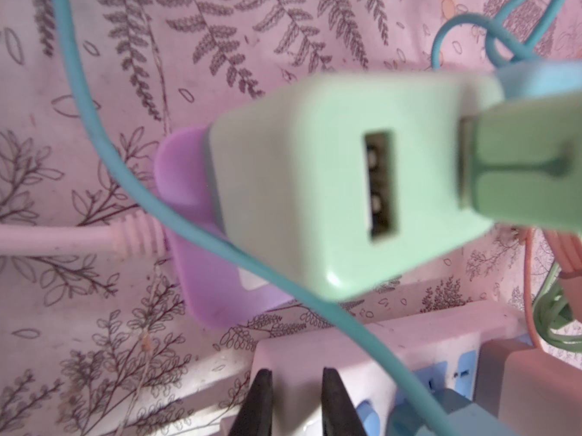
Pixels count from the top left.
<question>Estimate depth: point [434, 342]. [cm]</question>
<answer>Estimated at 12.7 cm.</answer>
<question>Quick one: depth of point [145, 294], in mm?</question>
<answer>Roughly 95 mm from the viewpoint.</answer>
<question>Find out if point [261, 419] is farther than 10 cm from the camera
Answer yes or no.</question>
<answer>No</answer>
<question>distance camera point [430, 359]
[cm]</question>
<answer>12.5 cm or so.</answer>
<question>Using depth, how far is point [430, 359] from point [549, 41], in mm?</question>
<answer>I'd say 224 mm.</answer>
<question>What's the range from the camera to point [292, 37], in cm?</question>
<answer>That's 10.9 cm.</answer>
